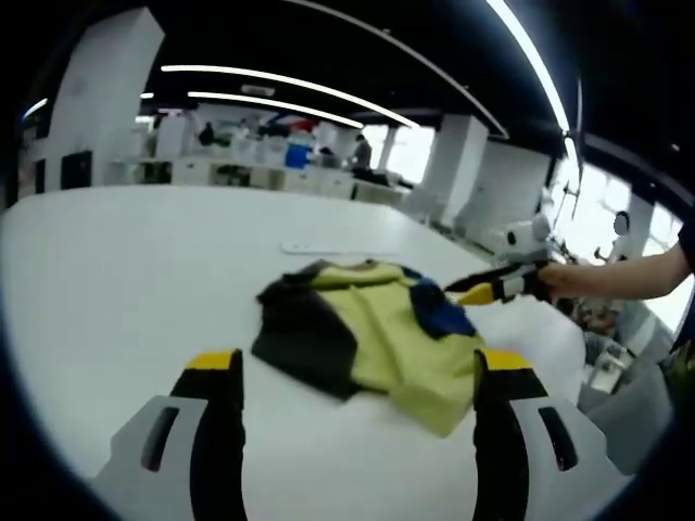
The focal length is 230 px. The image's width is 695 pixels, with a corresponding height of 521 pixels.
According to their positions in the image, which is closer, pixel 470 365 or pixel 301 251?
pixel 470 365

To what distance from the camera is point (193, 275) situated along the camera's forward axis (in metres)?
0.30

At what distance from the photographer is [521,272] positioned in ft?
0.87

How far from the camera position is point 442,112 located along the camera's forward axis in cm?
374.8

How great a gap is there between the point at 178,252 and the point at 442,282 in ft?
1.92

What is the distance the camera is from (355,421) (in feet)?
0.58

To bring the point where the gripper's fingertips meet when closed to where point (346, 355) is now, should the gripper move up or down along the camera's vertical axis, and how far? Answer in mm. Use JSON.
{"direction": "down", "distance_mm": 55}

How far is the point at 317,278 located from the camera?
361 mm

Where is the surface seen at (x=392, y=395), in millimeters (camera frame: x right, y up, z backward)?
(37, -145, -205)

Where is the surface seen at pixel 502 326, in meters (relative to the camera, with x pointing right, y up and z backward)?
(0.305, -0.148, -0.398)

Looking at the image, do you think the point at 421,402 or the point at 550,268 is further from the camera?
the point at 550,268

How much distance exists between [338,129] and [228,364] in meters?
6.47

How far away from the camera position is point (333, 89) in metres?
3.78

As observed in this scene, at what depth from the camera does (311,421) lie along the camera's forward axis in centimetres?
16.5

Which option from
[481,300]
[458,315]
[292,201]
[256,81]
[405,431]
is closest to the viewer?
[405,431]

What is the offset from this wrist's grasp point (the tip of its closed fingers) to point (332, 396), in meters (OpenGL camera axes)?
(-0.021, -0.090, -0.074)

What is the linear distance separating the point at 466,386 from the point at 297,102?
643.0 cm

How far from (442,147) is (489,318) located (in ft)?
14.02

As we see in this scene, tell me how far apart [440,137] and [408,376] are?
15.255 ft

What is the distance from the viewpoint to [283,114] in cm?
504.9

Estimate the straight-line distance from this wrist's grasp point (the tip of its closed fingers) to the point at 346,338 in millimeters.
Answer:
134

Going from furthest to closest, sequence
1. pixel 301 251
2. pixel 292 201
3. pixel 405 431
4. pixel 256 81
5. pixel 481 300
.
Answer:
pixel 256 81 → pixel 292 201 → pixel 301 251 → pixel 481 300 → pixel 405 431

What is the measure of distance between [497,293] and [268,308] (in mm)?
309

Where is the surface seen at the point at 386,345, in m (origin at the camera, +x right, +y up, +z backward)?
(0.035, -0.106, -0.257)

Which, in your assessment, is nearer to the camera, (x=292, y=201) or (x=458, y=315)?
(x=458, y=315)

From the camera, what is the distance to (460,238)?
12.404 feet

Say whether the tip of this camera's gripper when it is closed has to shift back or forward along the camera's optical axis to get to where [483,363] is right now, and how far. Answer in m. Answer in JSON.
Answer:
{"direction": "back", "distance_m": 0.043}
